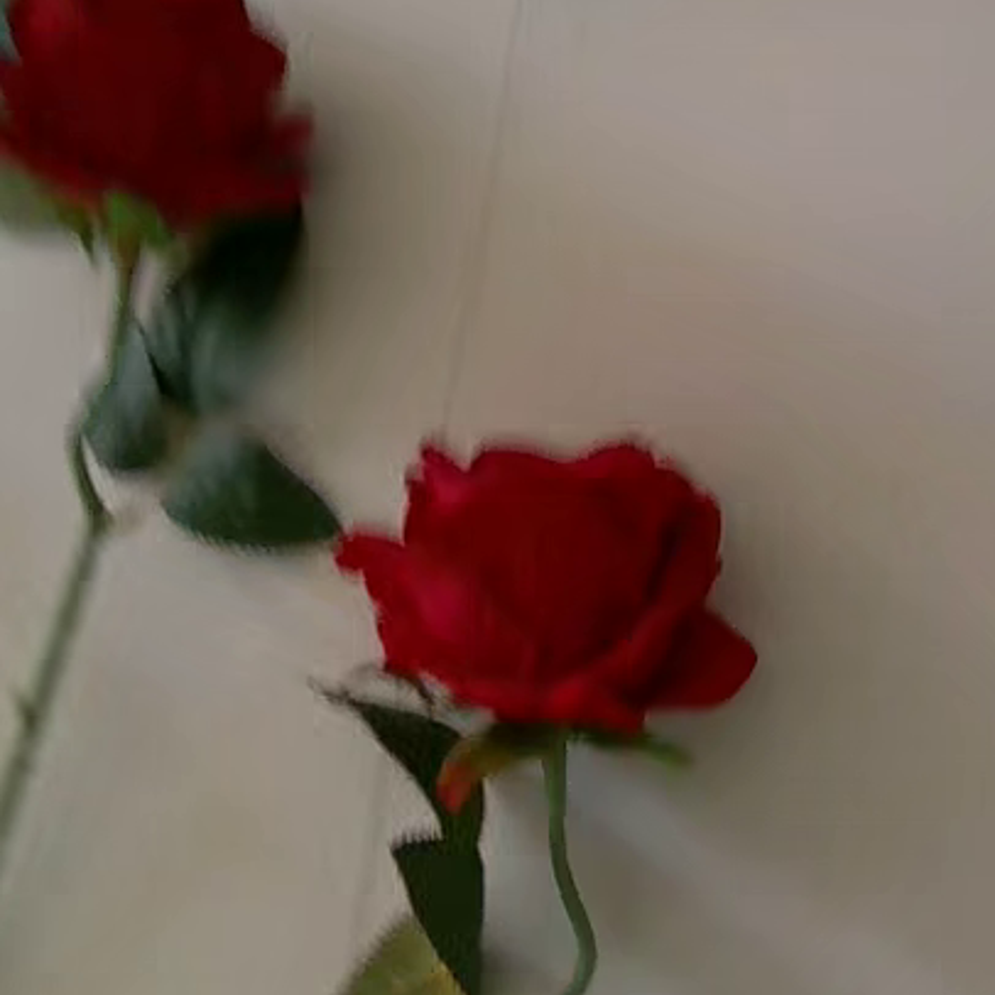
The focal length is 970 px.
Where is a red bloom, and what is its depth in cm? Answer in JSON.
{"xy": [599, 589], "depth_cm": 18.8}
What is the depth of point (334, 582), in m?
0.272
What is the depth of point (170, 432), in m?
0.284
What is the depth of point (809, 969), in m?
0.227
